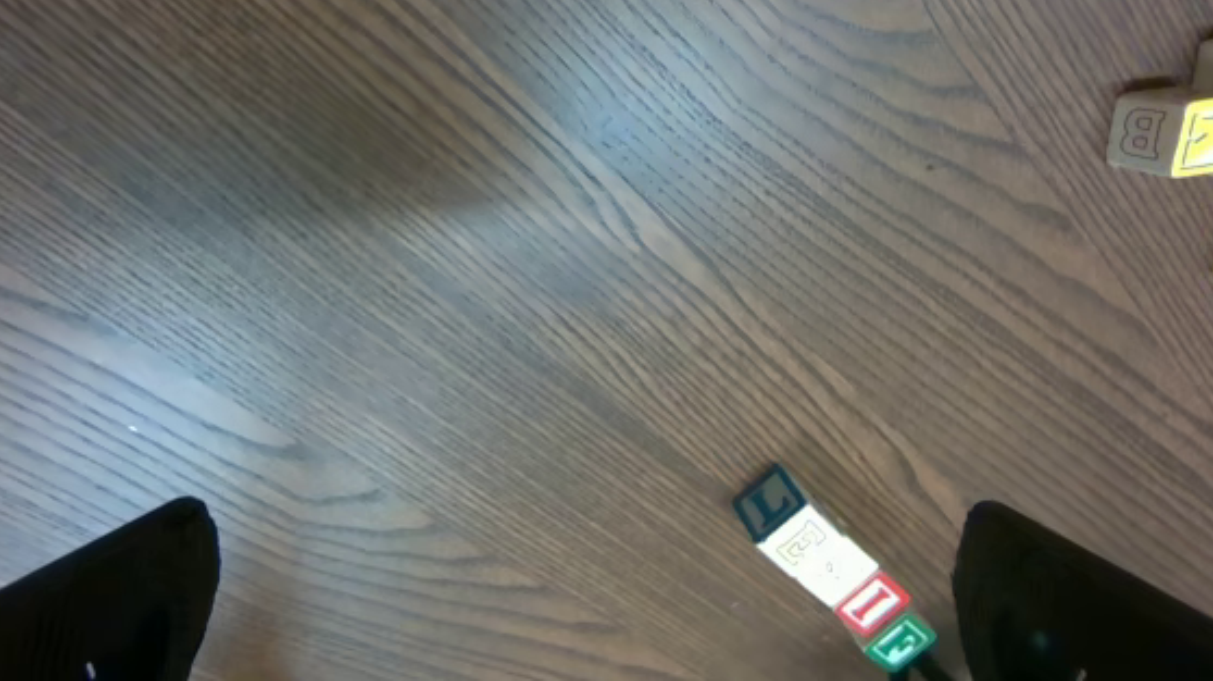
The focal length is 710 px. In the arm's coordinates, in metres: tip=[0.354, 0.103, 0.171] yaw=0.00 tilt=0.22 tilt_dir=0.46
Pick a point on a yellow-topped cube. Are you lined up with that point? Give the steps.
Yellow-topped cube: at (1179, 127)
Spot straight below the gripper: (479, 214)
Error right in the image ≈ 0.264 m
Error up in the image ≈ 0.032 m
Image right, in the arm's axes = (cos(yaw), sin(yaw)) = (cos(0.00), sin(0.00)) = (1.000, 0.000)
Image up, in the arm's axes = (-sin(yaw), cos(yaw)) = (0.000, 1.000)
Move = error right × image right + error up × image up = 0.264 × (1.000, 0.000) + 0.032 × (0.000, 1.000) = (0.264, 0.032) m
Target = tip + move = (0.354, 0.103) + (0.264, 0.032) = (0.618, 0.135) m
Length of the move = √(0.264² + 0.032²) = 0.266 m
Lined up (within 0.02 m)? 0.266 ≥ 0.02, so no
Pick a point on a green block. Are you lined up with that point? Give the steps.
Green block: at (905, 638)
Spot straight below the gripper: (479, 214)
Error right in the image ≈ 0.201 m
Error up in the image ≈ -0.218 m
Image right, in the arm's axes = (cos(yaw), sin(yaw)) = (cos(0.00), sin(0.00)) = (1.000, 0.000)
Image up, in the arm's axes = (-sin(yaw), cos(yaw)) = (0.000, 1.000)
Move = error right × image right + error up × image up = 0.201 × (1.000, 0.000) + (-0.218) × (0.000, 1.000) = (0.201, -0.218) m
Target = tip + move = (0.354, 0.103) + (0.201, -0.218) = (0.555, -0.115) m
Length of the move = √(0.201² + (-0.218)²) = 0.297 m
Lined up (within 0.02 m)? 0.297 ≥ 0.02, so no
